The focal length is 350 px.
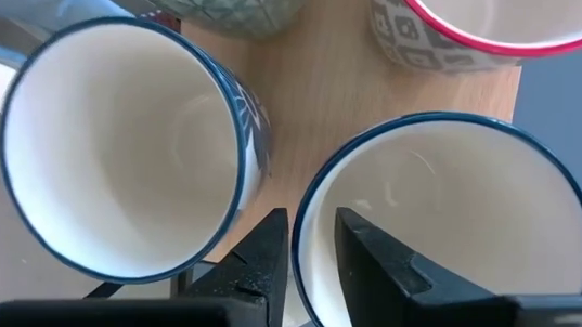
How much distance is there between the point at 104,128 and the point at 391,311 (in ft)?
0.438

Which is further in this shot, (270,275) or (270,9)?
(270,9)

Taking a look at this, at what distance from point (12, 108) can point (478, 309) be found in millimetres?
139

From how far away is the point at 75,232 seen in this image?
4.90 inches

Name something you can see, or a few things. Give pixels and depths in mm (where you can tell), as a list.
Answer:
- flowered mug [118,159]: 158 mm
- blue-rimmed mug [450,244]
- pink-rimmed mug [482,13]: 202 mm
- teal-rimmed mug [238,0]: 123 mm
- shelf [336,77]: 216 mm

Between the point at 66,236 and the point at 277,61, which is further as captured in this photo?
the point at 277,61

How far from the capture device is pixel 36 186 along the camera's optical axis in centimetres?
12.1

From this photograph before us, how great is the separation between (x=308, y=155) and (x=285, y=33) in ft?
0.249

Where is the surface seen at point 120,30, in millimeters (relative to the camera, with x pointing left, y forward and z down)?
(52, 108, -41)

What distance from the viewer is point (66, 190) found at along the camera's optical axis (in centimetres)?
13.1

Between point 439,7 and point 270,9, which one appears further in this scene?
point 439,7

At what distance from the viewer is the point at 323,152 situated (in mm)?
221

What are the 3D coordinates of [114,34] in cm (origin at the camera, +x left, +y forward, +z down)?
(5.5, 11.0, -4.0)

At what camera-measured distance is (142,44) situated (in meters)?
0.117

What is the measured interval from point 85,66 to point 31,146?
34 mm

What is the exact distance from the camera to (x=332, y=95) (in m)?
0.218

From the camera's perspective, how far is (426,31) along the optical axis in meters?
0.105

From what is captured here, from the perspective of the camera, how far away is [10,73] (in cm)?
12.4
